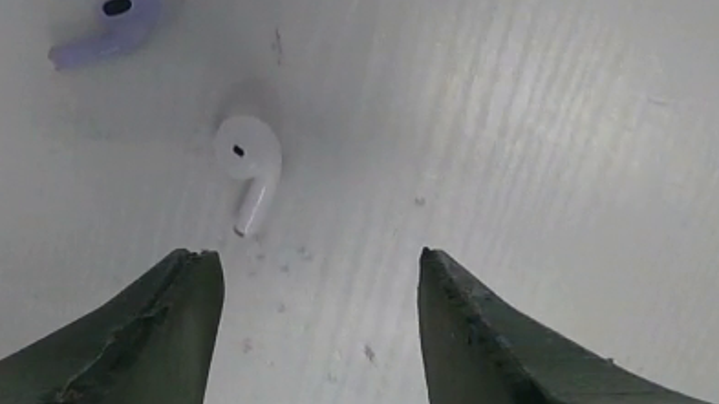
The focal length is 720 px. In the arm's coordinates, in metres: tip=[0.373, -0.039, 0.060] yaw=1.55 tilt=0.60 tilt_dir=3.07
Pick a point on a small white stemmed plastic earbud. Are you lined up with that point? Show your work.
Small white stemmed plastic earbud: at (247, 156)
Spot straight below the gripper: (309, 200)
Offset right in the image: about -0.015 m
Offset up in the image: about 0.013 m
Image right, in the arm's axes = (cos(yaw), sin(yaw)) = (cos(1.55), sin(1.55)) = (0.021, 1.000)
Image up, in the arm's axes = (-sin(yaw), cos(yaw)) = (-1.000, 0.021)
Move = offset right * image right + offset up * image up = -0.015 * (0.021, 1.000) + 0.013 * (-1.000, 0.021) = (-0.013, -0.015) m
New position = tip + move = (0.373, -0.039) + (-0.013, -0.015) = (0.360, -0.054) m
Distance to move = sqrt((-0.013)^2 + (-0.015)^2) = 0.01985 m
Lined up (within 0.02 m)? 0.01985 < 0.02, so yes
